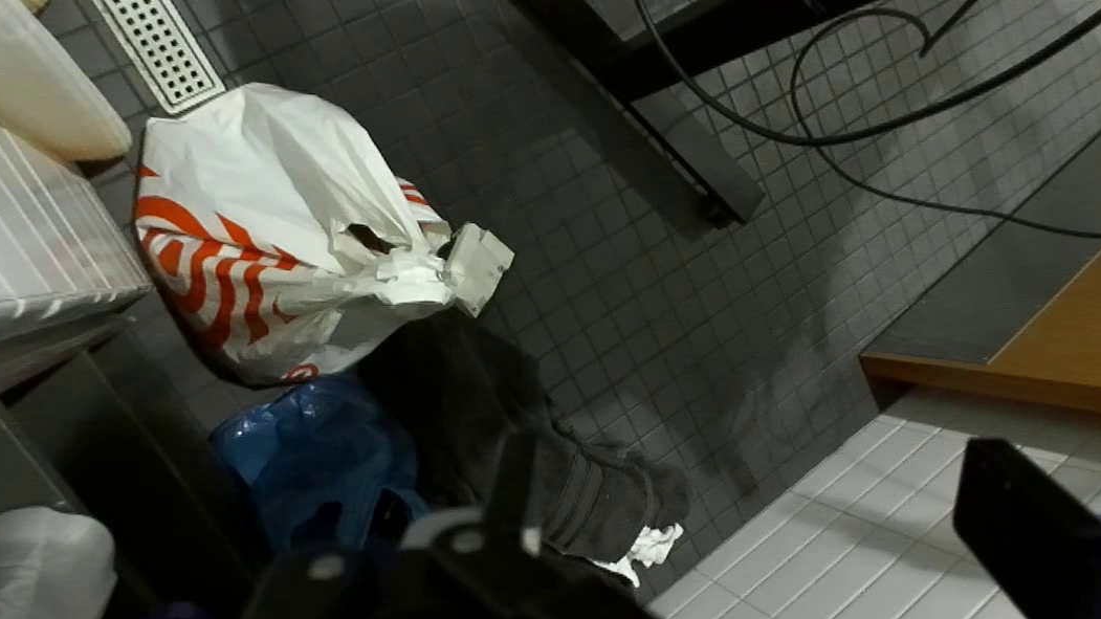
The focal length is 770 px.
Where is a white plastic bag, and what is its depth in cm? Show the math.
Location: (289, 237)
Opposite edges: (205, 345), (373, 145)
Apparent span = sqrt((373 - 205)^2 + (345 - 145)^2) = 261 px
Real span ≈ 29.4 cm
Depth = focal length * real span / apparent span = 770 * 29.4 / 261 = 86.7 cm
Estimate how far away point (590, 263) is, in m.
1.21
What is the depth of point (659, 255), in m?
1.27
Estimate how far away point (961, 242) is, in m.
1.64
